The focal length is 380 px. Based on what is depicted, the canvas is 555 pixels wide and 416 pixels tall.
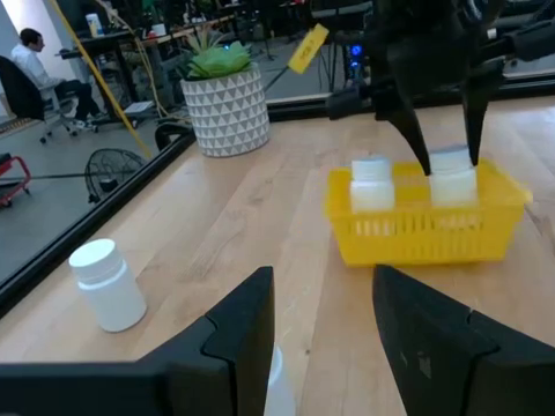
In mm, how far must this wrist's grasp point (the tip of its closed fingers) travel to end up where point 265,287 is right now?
25

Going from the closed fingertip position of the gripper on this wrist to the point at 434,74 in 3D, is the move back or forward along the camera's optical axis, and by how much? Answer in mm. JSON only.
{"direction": "forward", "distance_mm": 139}

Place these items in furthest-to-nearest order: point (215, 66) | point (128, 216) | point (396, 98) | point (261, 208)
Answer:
point (215, 66) > point (128, 216) > point (261, 208) > point (396, 98)

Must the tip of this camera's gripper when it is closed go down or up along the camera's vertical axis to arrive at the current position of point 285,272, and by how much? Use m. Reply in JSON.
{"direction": "down", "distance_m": 0.039}

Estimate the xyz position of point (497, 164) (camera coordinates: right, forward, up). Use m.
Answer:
(0.270, 0.450, 0.053)

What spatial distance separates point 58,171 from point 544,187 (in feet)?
12.071

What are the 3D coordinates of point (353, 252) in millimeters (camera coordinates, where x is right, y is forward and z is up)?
(62, 305, -36)

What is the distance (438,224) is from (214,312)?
24.4cm

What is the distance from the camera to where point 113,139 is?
12.617 feet

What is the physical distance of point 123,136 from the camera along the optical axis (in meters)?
3.874

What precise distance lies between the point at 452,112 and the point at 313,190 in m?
0.330

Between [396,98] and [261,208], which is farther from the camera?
[261,208]

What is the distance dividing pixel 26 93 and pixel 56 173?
2.847 ft

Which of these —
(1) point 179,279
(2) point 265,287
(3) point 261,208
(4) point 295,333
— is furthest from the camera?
(3) point 261,208

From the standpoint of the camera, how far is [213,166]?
1.976 ft

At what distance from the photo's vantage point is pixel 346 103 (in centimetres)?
31.7

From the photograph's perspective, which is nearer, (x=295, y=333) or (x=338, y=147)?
(x=295, y=333)

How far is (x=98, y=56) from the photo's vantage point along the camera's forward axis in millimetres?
4092

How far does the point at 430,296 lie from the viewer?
80 millimetres

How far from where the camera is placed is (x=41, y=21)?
13.305ft

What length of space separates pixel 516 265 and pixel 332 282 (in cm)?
15.0

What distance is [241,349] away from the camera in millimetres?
63

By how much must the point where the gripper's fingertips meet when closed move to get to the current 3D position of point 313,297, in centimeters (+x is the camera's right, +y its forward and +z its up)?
(1.7, 19.9, -5.4)

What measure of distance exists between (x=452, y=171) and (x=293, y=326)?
18.7 cm

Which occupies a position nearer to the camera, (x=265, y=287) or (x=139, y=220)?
(x=265, y=287)

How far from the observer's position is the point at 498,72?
283mm

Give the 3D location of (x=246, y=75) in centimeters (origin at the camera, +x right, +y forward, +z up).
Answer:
(-4.8, 59.4, 20.9)
